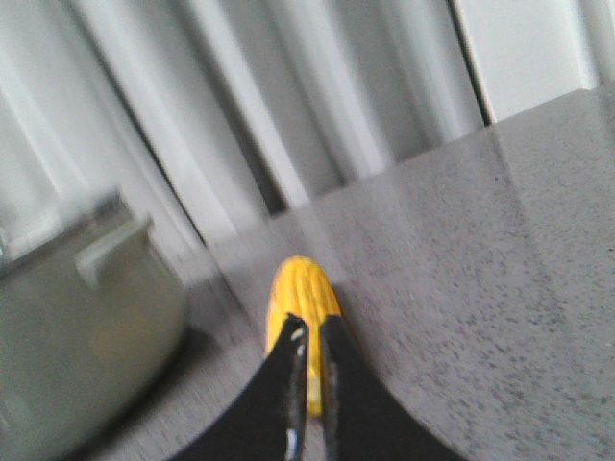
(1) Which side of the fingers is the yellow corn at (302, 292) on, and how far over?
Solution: left by 0.4 cm
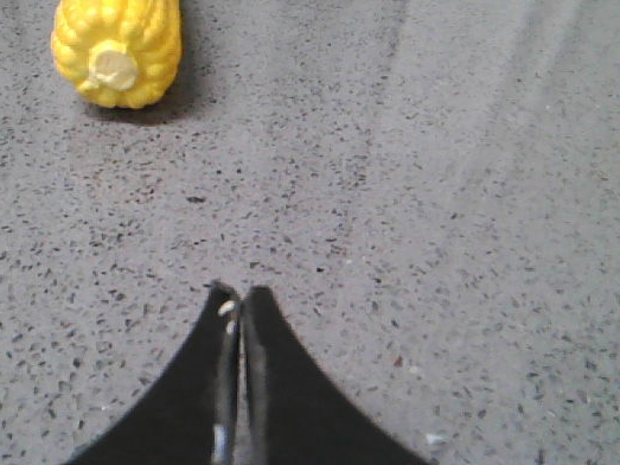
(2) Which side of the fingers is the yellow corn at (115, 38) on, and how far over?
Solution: left by 4.6 cm
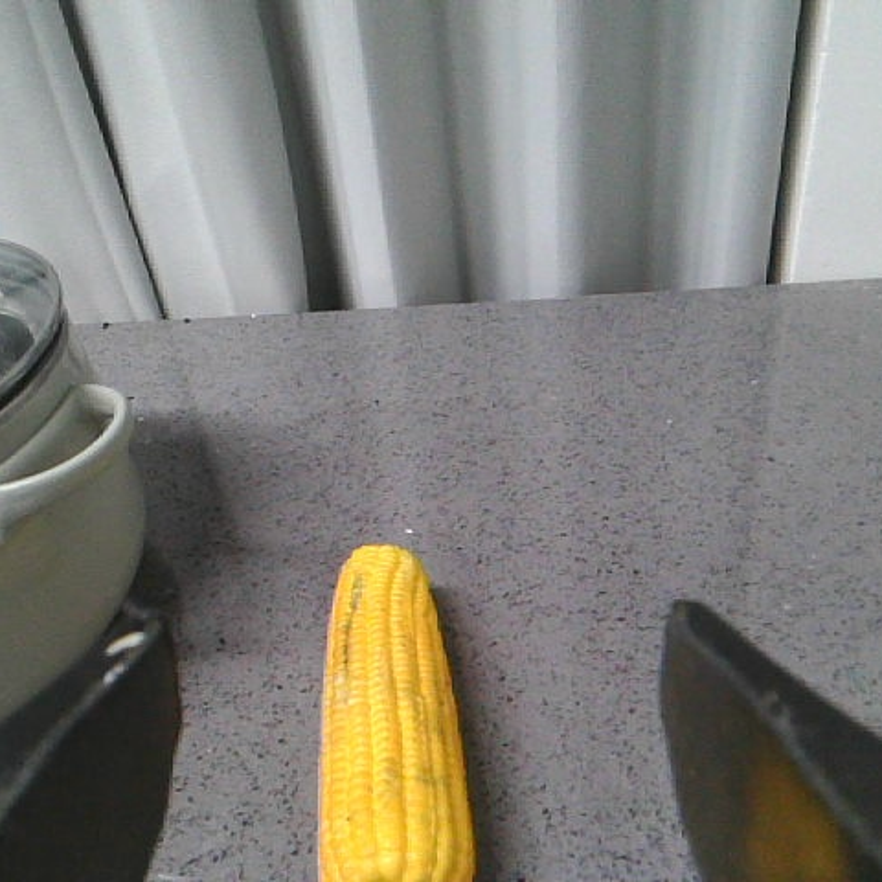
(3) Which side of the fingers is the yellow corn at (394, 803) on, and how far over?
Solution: left by 0.5 cm
